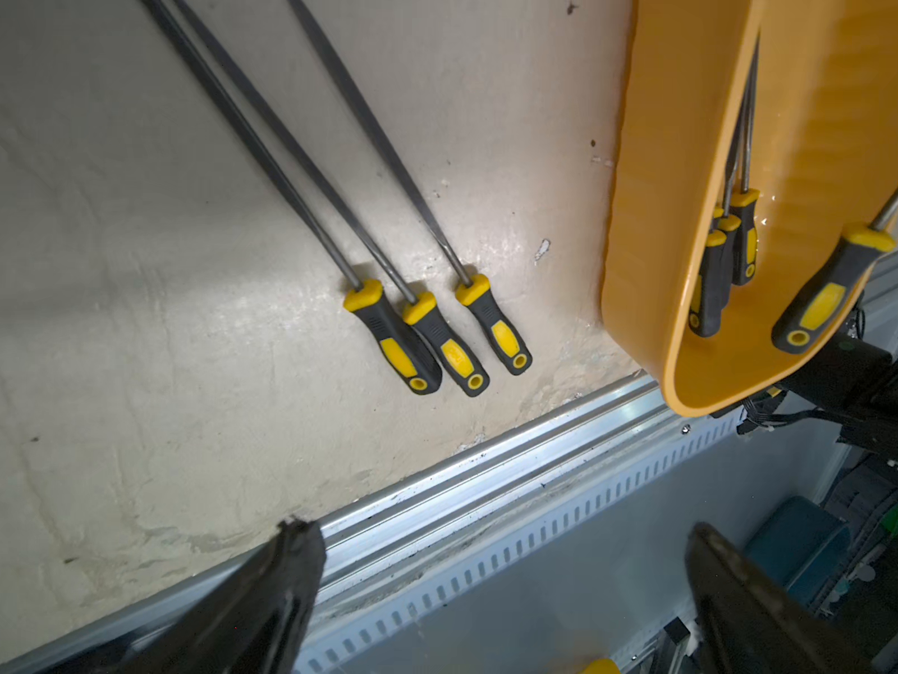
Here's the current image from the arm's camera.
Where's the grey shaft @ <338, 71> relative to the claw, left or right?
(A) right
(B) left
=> B
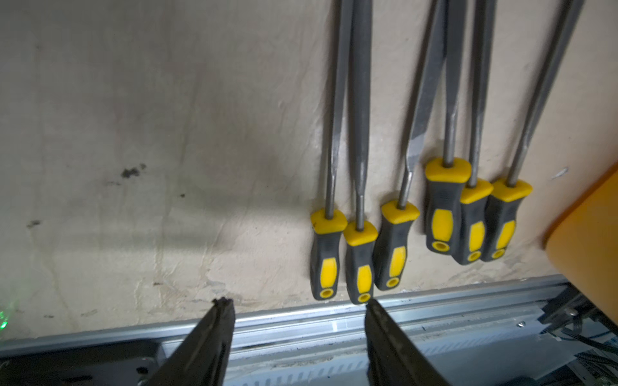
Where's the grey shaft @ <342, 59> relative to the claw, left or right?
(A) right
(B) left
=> A
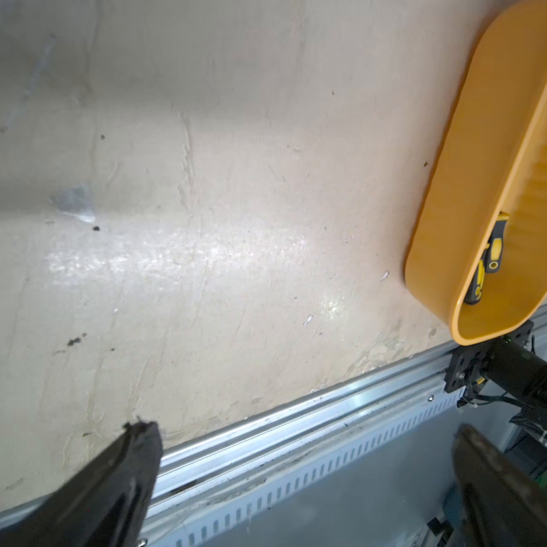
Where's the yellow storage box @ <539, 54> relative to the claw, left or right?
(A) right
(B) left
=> A
